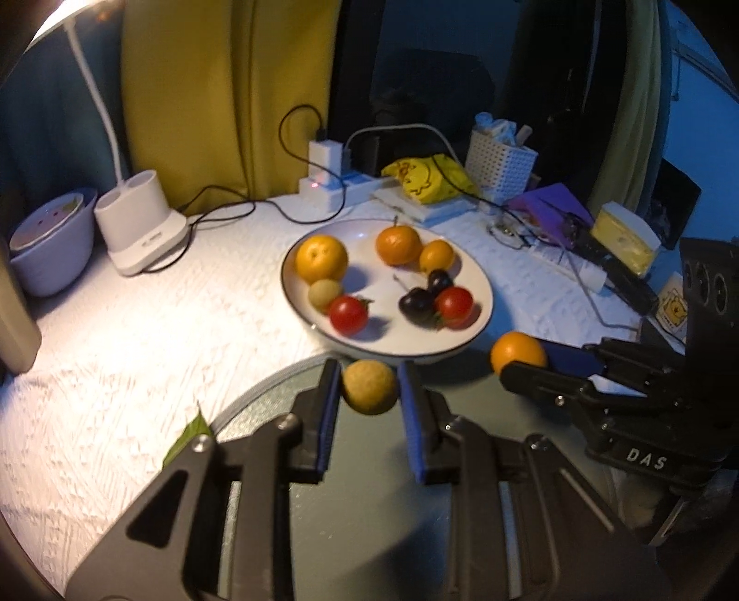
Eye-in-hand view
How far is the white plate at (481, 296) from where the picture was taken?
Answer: ~23.2 cm
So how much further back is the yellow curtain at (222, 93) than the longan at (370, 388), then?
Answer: ~11.6 cm
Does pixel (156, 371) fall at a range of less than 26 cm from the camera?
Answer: Yes
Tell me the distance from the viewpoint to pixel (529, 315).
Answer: ~25.7 cm
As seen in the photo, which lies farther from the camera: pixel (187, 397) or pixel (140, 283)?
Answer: Pixel (140, 283)
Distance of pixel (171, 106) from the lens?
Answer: ~20.2 cm
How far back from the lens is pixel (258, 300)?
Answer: ~22.9 cm
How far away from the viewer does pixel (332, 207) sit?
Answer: ~35.3 cm
